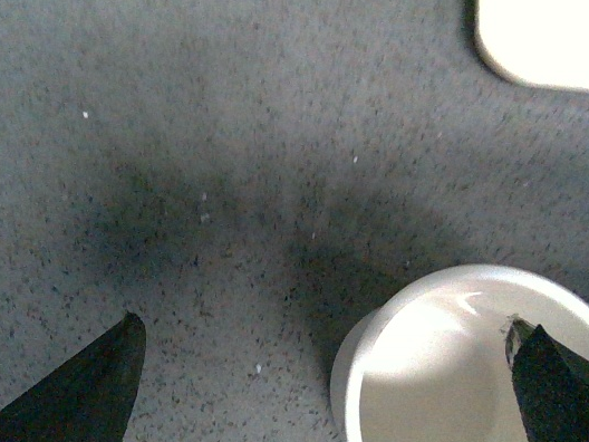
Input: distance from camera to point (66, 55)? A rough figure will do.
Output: Point (66, 55) sits about 267 mm away.
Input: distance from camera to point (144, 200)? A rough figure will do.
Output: Point (144, 200) sits about 239 mm away.
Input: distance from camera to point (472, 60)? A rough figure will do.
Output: Point (472, 60) sits about 272 mm away.
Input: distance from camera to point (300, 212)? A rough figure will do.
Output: Point (300, 212) sits about 239 mm away.
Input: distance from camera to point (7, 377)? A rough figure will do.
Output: Point (7, 377) sits about 209 mm away.
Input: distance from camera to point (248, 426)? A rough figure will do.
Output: Point (248, 426) sits about 209 mm away.
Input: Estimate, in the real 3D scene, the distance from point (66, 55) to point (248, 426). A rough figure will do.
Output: roughly 237 mm
